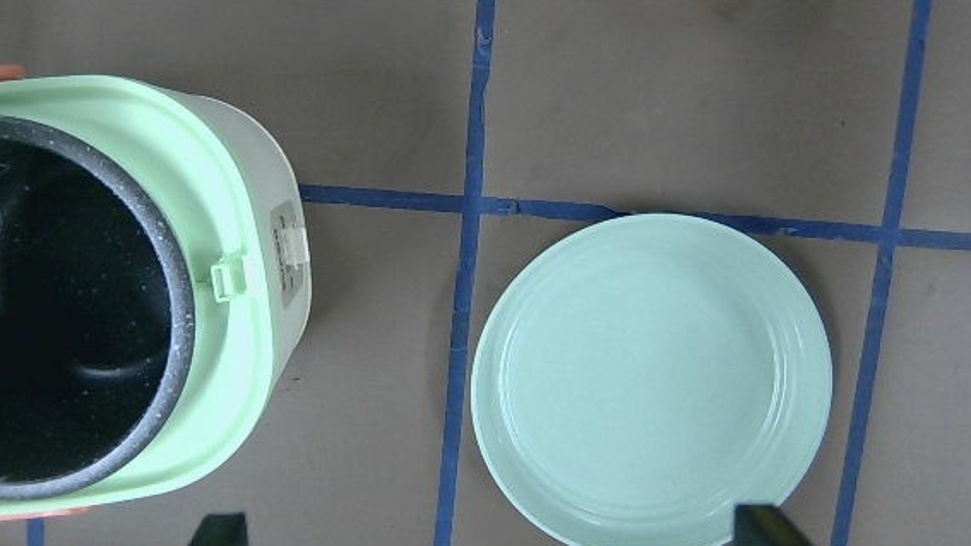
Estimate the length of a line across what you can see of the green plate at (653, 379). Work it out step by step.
Actual size ≈ 20.3 cm
Edge pixels: (504, 492), (797, 279)
Size in the image = √((797 - 504)² + (492 - 279)²) = 362 px
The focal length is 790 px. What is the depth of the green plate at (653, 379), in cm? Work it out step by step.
Distance = focal length · actual size / size in the image = 790 · 20.3 / 362 = 44.3 cm
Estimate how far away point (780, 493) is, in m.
0.456
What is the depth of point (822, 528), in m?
0.477
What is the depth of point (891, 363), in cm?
46.3
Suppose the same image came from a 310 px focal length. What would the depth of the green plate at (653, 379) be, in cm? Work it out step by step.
Distance = focal length · actual size / size in the image = 310 · 20.3 / 362 = 17.4 cm
